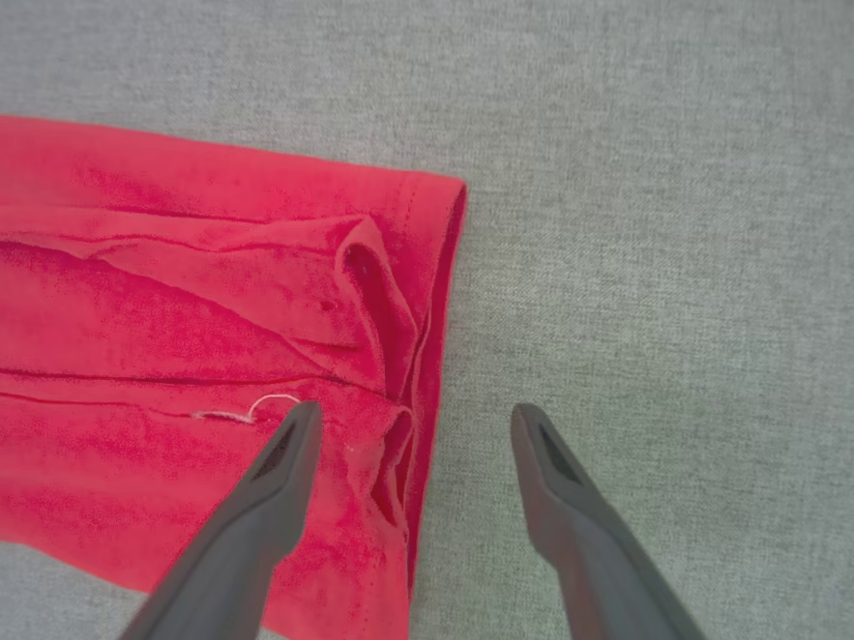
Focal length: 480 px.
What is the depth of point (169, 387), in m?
0.14
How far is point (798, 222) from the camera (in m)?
0.14
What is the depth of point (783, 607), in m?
0.13
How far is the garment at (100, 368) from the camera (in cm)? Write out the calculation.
True size ≈ 13.8 cm
Endpoints: (72, 564), (135, 131)
Size in the image = sqrt((135 - 72)^2 + (564 - 131)^2) = 438 px
Distance from the camera = focal length * true size / size in the image = 480 * 13.8 / 438 = 15.1 cm
